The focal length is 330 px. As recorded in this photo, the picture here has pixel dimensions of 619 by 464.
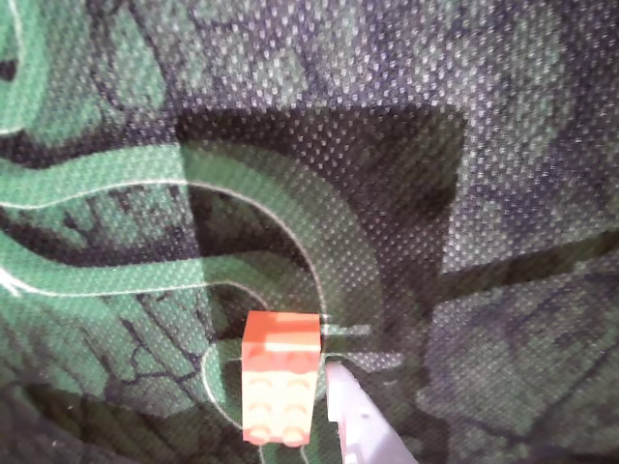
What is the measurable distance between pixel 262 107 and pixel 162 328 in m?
0.066

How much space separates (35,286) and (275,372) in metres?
0.070

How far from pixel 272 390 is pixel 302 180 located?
54 millimetres

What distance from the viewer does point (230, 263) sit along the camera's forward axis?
8.4 cm

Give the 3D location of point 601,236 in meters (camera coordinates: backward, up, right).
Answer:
(-0.073, 0.004, 0.070)

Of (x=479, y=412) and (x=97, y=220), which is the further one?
(x=479, y=412)

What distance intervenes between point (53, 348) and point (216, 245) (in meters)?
0.067

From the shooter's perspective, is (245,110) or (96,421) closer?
(245,110)

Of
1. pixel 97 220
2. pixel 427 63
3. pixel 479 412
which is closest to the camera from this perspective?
pixel 427 63

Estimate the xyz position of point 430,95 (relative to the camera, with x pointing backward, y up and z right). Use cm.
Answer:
(-6.3, 3.0, 2.8)

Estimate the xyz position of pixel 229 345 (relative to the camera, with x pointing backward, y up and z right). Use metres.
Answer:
(-0.097, -0.027, -0.015)

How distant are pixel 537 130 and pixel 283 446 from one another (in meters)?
0.118

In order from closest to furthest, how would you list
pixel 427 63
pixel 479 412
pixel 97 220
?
pixel 427 63
pixel 97 220
pixel 479 412

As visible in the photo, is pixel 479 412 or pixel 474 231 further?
pixel 479 412

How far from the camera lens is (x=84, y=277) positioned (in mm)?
90

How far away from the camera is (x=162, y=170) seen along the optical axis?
74 millimetres

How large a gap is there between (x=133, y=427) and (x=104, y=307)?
0.054 metres

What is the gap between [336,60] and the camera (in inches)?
2.42

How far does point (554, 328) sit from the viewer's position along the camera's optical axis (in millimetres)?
86

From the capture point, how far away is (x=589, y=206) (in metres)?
0.070

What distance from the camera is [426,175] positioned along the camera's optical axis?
0.229ft

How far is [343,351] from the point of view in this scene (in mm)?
95

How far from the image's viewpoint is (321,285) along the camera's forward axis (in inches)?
3.34
